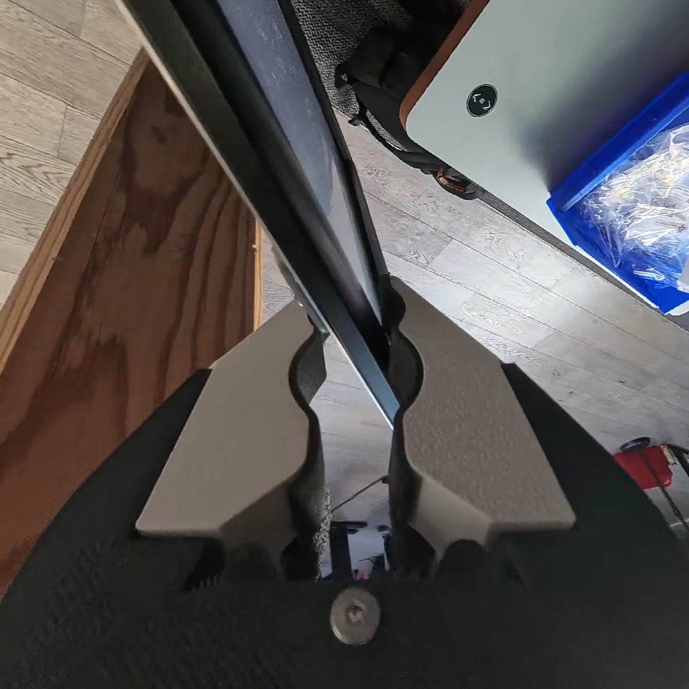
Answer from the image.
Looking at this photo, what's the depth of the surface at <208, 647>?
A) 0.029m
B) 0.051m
B)
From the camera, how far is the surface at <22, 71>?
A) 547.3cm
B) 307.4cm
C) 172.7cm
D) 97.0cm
D)
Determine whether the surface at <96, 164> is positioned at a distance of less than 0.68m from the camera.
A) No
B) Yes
B)
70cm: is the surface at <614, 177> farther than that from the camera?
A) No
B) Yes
A)
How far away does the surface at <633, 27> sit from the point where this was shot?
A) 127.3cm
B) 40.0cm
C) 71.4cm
B)
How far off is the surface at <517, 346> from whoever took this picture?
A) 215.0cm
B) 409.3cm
A)
